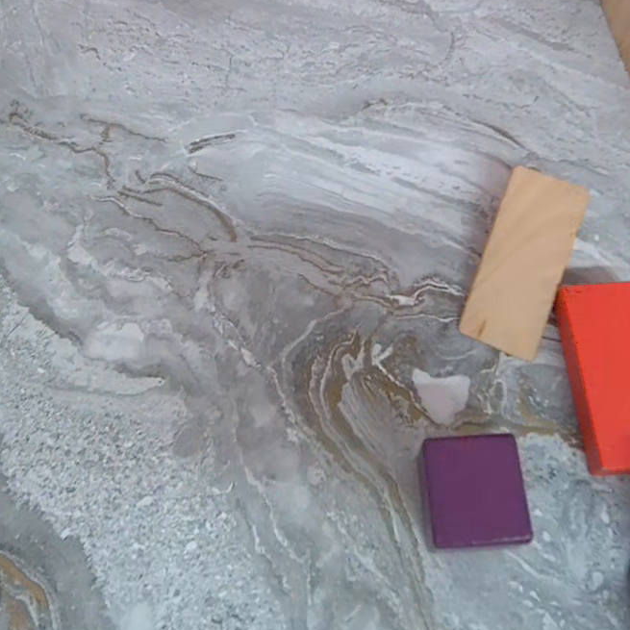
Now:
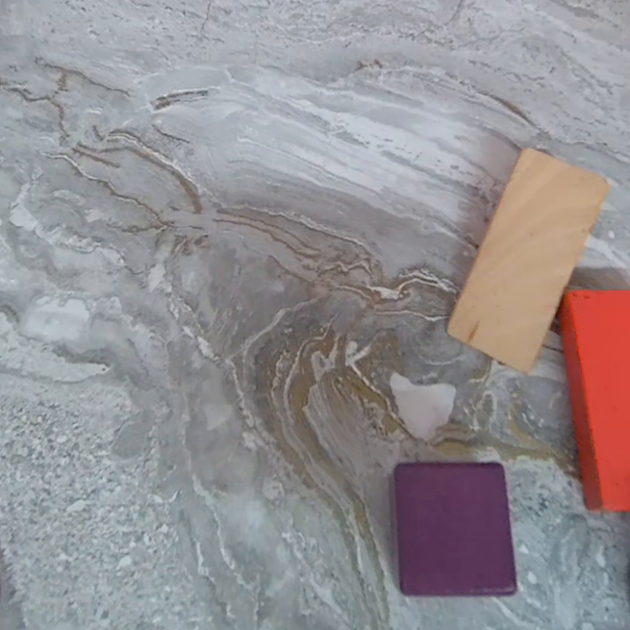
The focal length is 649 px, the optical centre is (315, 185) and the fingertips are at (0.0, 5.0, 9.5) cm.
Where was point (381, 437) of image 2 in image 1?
[407, 425]
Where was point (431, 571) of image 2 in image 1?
[458, 526]
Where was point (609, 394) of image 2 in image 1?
[602, 374]
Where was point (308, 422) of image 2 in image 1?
[343, 416]
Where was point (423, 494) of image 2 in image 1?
[447, 463]
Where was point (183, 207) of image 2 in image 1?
[220, 236]
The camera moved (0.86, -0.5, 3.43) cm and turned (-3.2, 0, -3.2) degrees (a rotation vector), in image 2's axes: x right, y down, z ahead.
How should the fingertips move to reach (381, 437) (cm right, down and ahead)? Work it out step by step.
In image 1: (407, 425)
Lens distortion: small
Corrected for the turn = (407, 425) rotated by (3.2, 0, 3.2) degrees = (393, 389)
Parallax in y = 389 - 437 = -48 px
Pixels from centre = 389 - 185 = 204 px
Depth = (focal length * move down - pixels from centre * move ahead) / parallax = (649 * (-0.5) - 204 * 3.43) / (-48) = (-324.5 - 699.72) / (-48) = -1024.22 / (-48) = 21.3 cm
Right of the camera: about 2.2 cm
Down from the camera: about 7.7 cm
From the fingertips = (right, down, depth) - fingertips = (2.2, 7.7, 21.3) - (0.0, 5.0, 9.5) = (2.2, 2.7, 11.8) cm
Between the fingers? no
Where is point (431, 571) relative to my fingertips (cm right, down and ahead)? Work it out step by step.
In image 1: (458, 526)
Lens distortion: small
Corrected for the turn = (458, 526) rotated by (3.2, 0, 3.2) degrees = (436, 488)
Parallax in y = 488 - 571 = -83 px
Pixels from centre = 488 - 185 = 303 px
Depth = (focal length * move down - pixels from centre * move ahead) / parallax = (649 * (-0.5) - 303 * 3.43) / (-83) = (-324.5 - 1039.29) / (-83) = -1363.79 / (-83) = 16.4 cm
Right of the camera: about 2.9 cm
Down from the camera: about 9.2 cm
From the fingertips = (right, down, depth) - fingertips = (2.9, 9.2, 16.4) - (0.0, 5.0, 9.5) = (2.9, 4.2, 6.9) cm
Between the fingers? no
